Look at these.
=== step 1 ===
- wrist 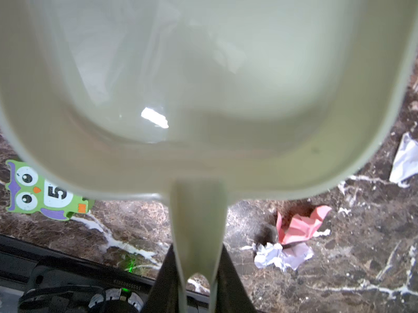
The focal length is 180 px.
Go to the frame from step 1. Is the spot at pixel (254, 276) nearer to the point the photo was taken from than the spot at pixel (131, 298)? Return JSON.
{"answer": false}
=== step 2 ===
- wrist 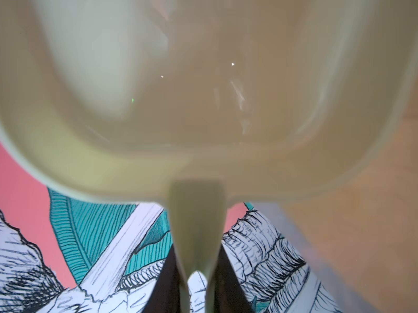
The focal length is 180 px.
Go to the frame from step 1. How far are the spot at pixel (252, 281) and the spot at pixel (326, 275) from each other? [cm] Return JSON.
{"answer_cm": 12.1}
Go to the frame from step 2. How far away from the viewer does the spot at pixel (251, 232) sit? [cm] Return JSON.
{"answer_cm": 38.8}
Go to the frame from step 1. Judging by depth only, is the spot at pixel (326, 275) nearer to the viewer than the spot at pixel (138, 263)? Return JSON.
{"answer": false}
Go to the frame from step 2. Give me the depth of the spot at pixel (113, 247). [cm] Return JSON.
{"answer_cm": 32.6}
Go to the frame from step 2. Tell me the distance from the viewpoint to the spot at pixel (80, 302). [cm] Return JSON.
{"answer_cm": 29.9}
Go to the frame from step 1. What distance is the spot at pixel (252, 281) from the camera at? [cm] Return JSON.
{"answer_cm": 25.7}
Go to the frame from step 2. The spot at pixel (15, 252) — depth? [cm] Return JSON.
{"answer_cm": 29.2}
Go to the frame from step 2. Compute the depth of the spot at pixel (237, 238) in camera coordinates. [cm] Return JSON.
{"answer_cm": 37.9}
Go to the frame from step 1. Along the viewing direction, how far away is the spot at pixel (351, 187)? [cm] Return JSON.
{"answer_cm": 25.3}
